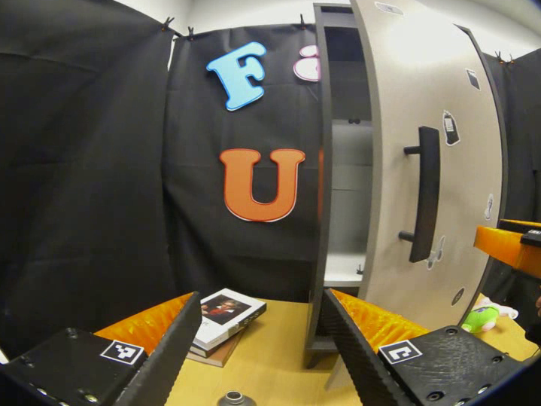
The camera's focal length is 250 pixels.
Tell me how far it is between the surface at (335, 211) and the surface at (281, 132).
Roughly 400 millimetres.
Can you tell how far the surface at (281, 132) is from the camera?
Looks like 838 millimetres.
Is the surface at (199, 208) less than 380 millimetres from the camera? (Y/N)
N
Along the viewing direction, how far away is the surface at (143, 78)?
I'd estimate 721 millimetres.
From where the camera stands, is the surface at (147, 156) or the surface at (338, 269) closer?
The surface at (338, 269) sits closer.
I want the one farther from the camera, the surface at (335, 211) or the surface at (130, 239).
It's the surface at (130, 239).
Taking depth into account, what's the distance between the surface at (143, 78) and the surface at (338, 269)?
I'd say 974 millimetres.
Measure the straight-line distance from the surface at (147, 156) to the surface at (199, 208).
The distance is about 306 millimetres.
